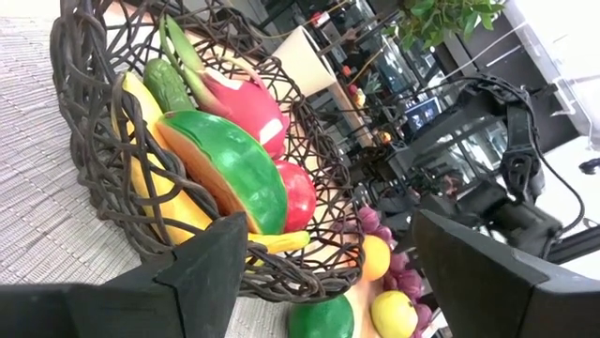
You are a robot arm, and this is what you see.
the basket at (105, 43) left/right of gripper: left
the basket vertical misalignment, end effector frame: 6.3 centimetres up
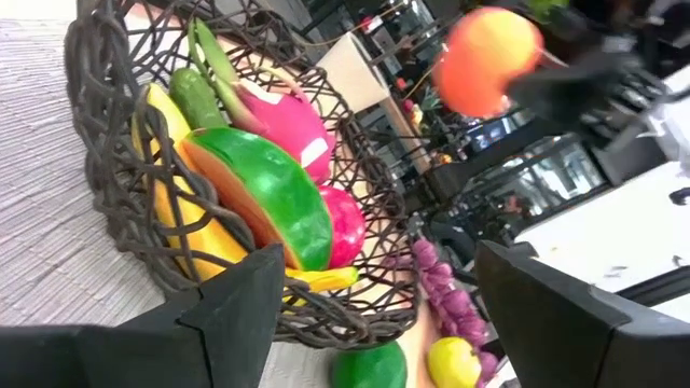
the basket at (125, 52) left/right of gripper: left
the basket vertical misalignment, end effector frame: 6.3 centimetres up
